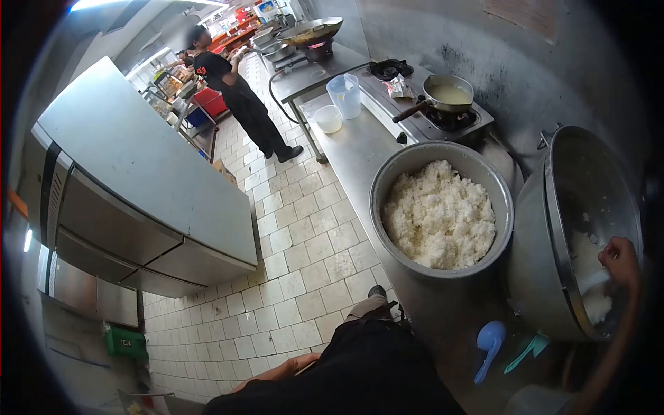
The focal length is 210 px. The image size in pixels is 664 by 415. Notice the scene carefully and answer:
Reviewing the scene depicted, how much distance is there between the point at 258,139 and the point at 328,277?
142.1cm

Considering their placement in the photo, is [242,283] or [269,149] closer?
[242,283]

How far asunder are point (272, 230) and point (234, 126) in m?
1.993

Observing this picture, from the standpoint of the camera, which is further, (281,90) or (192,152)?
(281,90)

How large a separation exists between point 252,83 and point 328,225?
12.294 feet

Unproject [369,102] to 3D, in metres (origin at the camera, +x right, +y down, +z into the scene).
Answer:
(0.159, -0.470, 0.866)

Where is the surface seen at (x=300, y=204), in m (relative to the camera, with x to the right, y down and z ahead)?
(-0.290, -0.023, 1.838)

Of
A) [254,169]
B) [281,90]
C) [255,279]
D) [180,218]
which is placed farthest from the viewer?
[254,169]

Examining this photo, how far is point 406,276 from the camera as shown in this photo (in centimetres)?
57.6

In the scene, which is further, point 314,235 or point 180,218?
point 314,235

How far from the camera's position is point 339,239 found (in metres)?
1.584

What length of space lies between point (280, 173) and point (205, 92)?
1831 mm

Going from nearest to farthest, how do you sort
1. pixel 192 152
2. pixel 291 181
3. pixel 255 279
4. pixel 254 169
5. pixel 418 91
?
pixel 418 91
pixel 192 152
pixel 255 279
pixel 291 181
pixel 254 169

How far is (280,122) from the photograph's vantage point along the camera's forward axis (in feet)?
8.326

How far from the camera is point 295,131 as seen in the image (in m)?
2.384

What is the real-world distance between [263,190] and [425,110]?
5.732 ft

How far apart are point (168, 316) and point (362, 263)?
220.3cm

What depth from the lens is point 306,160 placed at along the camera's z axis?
2.062 meters

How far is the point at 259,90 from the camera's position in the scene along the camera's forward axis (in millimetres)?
3310

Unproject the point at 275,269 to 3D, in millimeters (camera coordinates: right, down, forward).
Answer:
(-465, 493, 1597)

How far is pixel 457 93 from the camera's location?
65.1cm

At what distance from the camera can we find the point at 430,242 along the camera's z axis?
469mm

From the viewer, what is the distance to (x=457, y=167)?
1.727 feet
